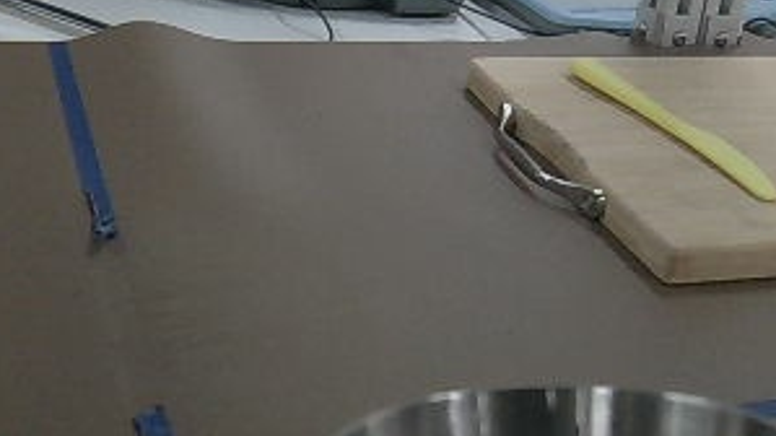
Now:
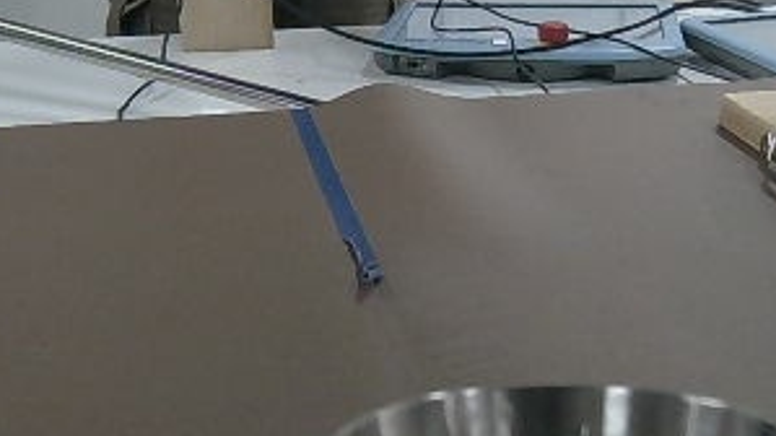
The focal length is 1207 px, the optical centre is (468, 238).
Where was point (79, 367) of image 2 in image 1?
out of view
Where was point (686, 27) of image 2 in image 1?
out of view
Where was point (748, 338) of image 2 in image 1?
[451, 308]
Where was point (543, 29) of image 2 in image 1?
out of view
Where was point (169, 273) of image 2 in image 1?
out of view
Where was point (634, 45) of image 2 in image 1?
out of view
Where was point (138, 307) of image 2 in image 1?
out of view
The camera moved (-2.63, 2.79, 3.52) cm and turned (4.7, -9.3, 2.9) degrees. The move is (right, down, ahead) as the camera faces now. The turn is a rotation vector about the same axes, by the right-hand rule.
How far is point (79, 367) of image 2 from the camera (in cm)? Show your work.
In image 1: out of view, so can't triangulate
Depth by eye ≈ 39.3 cm
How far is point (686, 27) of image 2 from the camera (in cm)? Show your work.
In image 1: out of view, so can't triangulate
Depth by eye ≈ 122.6 cm
